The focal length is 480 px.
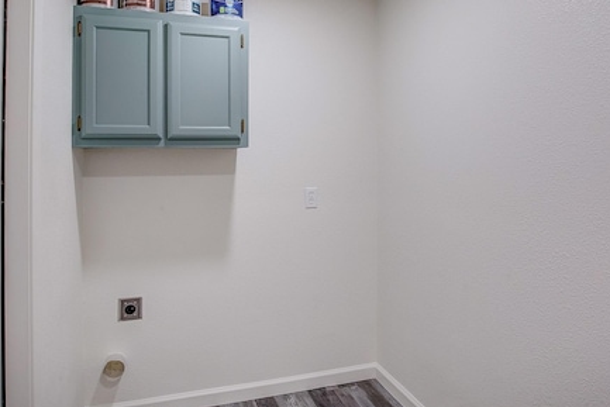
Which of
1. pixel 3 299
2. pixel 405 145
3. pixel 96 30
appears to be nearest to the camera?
pixel 3 299

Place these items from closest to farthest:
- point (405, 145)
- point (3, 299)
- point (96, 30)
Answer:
point (3, 299), point (96, 30), point (405, 145)

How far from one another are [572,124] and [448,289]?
100 cm

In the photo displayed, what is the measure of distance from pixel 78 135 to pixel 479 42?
5.85 ft

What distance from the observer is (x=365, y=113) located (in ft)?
9.28

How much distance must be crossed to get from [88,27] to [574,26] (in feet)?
6.46

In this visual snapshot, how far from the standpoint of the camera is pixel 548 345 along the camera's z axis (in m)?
1.67

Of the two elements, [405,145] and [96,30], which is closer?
[96,30]

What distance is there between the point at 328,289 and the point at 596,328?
159cm

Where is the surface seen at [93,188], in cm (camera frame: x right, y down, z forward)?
(-105, -8, 246)

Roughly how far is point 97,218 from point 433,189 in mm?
1683

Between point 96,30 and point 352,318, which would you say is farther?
point 352,318

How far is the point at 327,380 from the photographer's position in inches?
114

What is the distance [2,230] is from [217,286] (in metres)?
1.33

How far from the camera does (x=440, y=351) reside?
231 cm

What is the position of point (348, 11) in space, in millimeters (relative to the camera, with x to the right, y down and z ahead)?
(262, -1146, 2748)

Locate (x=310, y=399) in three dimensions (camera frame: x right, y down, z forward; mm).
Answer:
(39, 1086, 2759)

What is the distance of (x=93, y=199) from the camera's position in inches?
97.1

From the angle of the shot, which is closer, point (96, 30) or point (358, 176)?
point (96, 30)

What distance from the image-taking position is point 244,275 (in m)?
2.72

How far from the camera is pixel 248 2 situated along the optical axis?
2578 mm

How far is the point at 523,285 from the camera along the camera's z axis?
1.77 metres

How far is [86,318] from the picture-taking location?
252 cm
